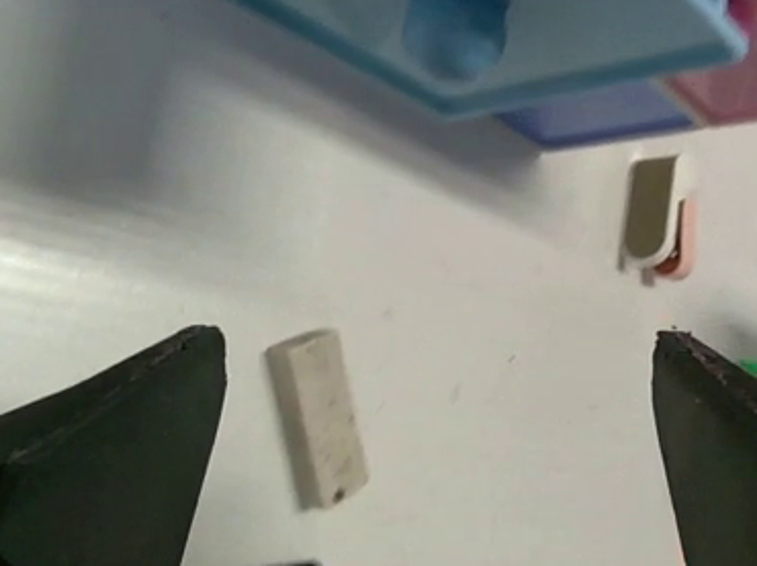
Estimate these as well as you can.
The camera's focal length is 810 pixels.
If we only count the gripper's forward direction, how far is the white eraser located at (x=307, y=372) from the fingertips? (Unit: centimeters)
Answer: 4.9 centimeters
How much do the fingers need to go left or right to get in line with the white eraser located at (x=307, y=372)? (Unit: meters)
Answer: 0.044 meters left
